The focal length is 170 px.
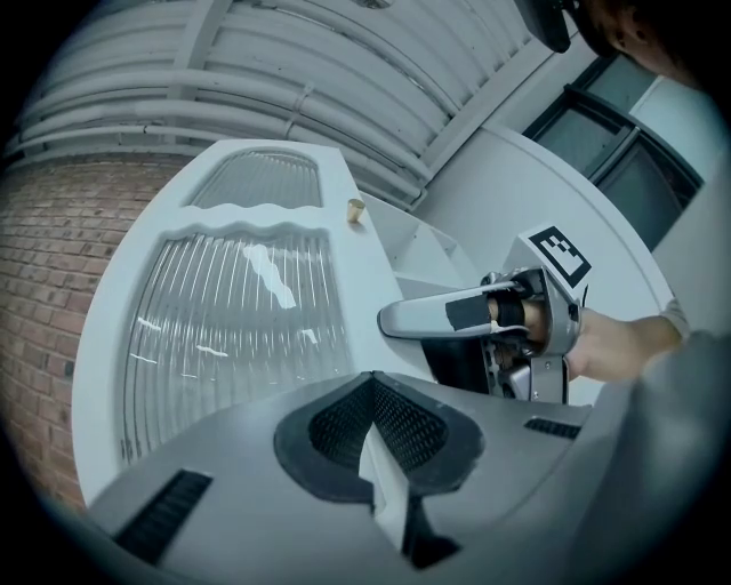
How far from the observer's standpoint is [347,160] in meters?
0.849

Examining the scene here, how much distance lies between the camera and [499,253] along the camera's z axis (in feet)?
2.836

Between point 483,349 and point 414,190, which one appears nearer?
point 483,349

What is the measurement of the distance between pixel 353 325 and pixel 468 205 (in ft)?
4.259

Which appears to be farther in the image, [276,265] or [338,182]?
[338,182]

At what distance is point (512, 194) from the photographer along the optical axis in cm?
78.8

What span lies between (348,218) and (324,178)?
106 mm

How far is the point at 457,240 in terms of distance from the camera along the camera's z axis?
43.18 inches

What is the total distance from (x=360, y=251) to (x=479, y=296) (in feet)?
0.368

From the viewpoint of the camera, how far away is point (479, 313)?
0.098 m

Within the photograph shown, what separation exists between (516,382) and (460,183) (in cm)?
143.3

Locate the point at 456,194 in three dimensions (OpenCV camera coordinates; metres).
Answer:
(0.654, -0.712, 1.108)

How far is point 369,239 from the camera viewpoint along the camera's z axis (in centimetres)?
18.2

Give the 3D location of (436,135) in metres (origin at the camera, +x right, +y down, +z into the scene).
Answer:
(0.580, -1.316, 1.112)

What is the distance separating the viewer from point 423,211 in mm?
1358

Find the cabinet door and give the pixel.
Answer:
(246, 309)

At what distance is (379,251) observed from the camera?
176 millimetres
